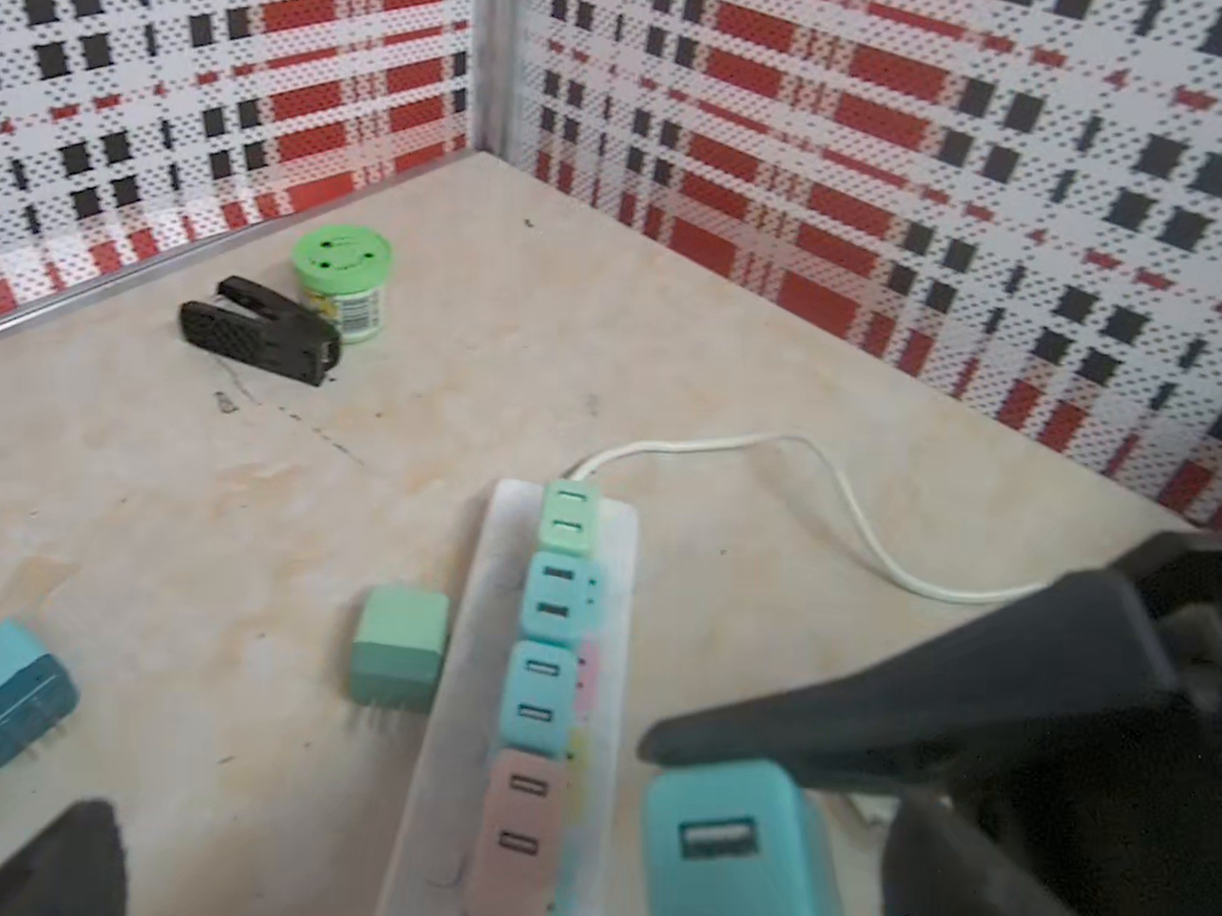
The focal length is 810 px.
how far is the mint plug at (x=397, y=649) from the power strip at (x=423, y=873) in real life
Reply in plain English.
The distance is about 9.0 centimeters.
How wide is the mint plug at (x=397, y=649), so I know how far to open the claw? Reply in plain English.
Something like 4.1 centimeters.
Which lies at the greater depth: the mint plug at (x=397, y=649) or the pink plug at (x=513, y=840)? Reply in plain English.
The mint plug, I'd say.
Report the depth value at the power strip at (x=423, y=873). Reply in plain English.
Approximately 29.3 centimeters.
